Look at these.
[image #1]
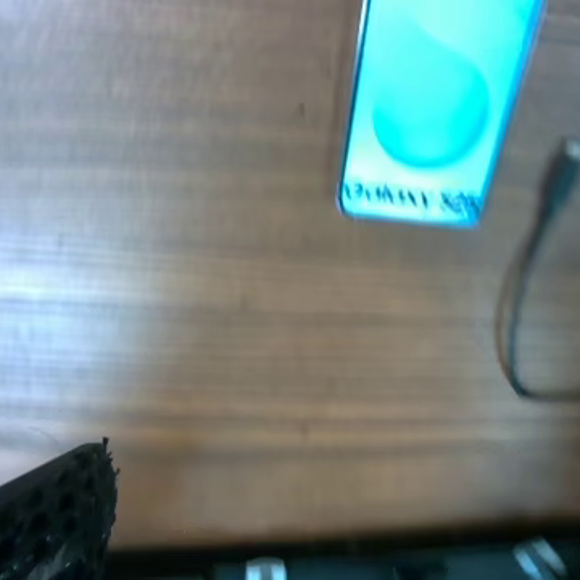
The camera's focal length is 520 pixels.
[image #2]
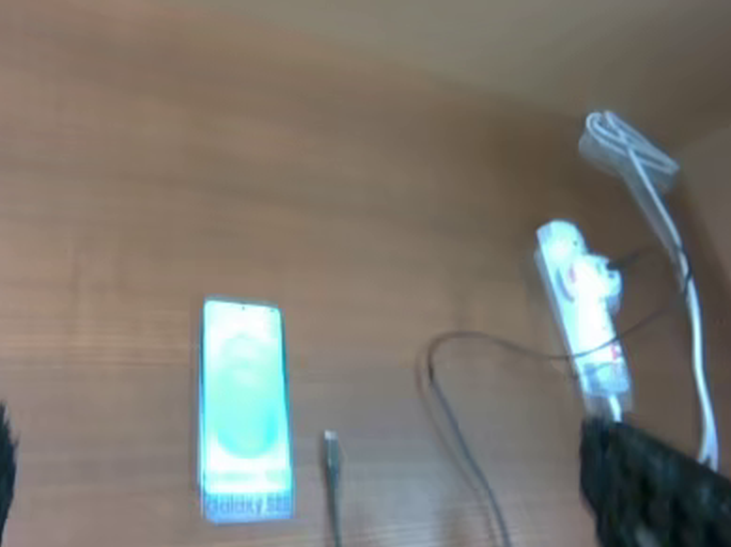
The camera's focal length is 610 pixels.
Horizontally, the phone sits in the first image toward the right.
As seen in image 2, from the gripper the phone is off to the left.
